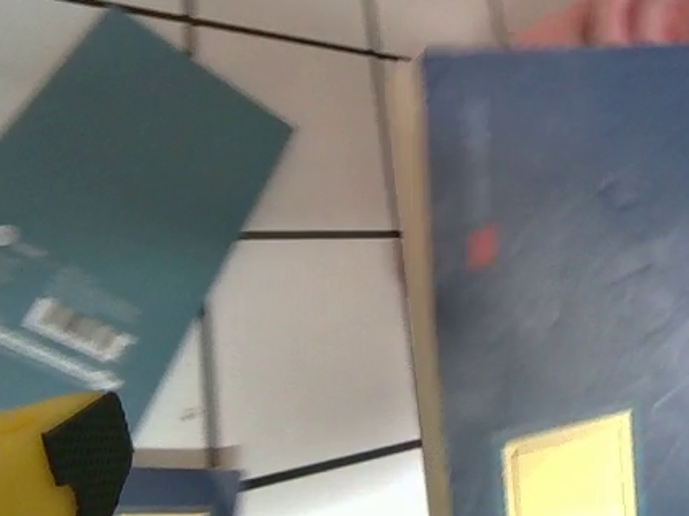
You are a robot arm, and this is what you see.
Should the gripper head left in the camera's view if it wants to get sideways closer to the book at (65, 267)?
yes
Relative to the book, is a leftward gripper move in the camera view a move away from or toward it?
toward
